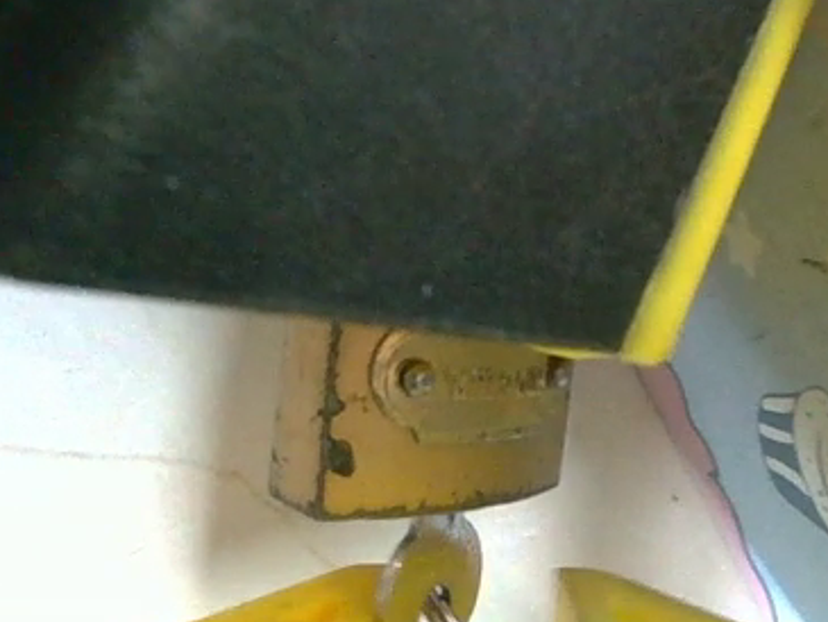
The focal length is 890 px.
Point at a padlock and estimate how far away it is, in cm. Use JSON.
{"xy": [423, 421], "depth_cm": 7.4}
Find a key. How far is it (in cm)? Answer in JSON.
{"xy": [425, 566], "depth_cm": 8.4}
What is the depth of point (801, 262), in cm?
7.2
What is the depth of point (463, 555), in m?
0.088
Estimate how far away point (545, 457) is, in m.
0.084
